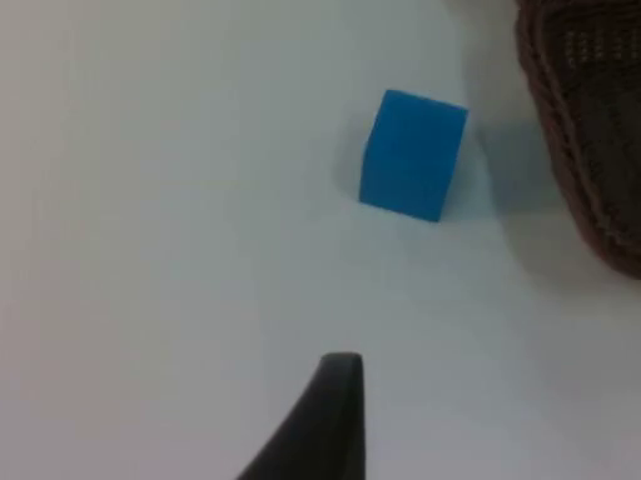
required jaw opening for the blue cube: 5cm
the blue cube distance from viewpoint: 41cm
